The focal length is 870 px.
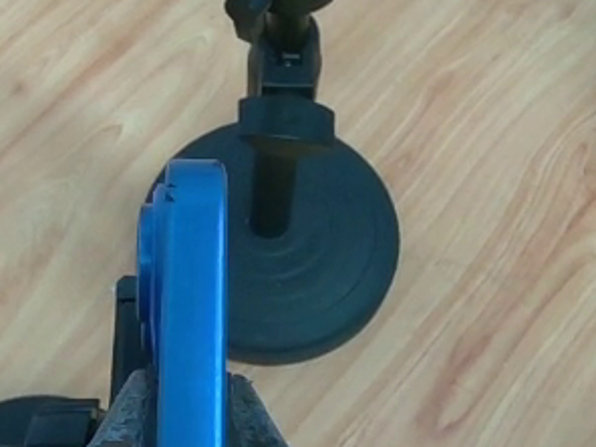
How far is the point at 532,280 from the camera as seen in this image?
0.39m

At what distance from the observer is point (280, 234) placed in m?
0.36

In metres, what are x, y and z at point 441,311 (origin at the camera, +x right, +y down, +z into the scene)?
(0.061, 0.038, 0.382)

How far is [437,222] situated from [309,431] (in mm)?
112

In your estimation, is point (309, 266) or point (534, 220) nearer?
point (309, 266)

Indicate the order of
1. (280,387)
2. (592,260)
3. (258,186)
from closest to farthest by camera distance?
(258,186), (280,387), (592,260)

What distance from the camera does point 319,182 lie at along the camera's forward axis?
1.253ft

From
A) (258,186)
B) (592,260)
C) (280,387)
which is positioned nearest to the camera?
(258,186)

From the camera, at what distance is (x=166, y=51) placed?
42.7 centimetres

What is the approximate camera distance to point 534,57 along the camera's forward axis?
440 millimetres

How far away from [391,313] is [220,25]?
167mm

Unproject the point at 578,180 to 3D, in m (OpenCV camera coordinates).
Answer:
(0.126, -0.019, 0.414)

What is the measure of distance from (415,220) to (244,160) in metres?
0.08

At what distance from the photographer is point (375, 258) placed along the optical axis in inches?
14.73

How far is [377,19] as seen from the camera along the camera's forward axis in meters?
0.44

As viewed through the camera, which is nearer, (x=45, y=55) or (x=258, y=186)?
(x=258, y=186)

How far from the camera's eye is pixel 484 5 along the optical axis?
45.1 cm

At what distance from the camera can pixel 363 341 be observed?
1.226 feet

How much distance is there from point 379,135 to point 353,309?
0.09 meters

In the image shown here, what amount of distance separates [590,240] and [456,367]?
0.09 meters

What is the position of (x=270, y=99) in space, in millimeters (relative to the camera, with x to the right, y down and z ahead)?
(-8, -34, 245)

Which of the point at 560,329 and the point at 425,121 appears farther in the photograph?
the point at 425,121

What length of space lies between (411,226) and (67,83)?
0.18 m
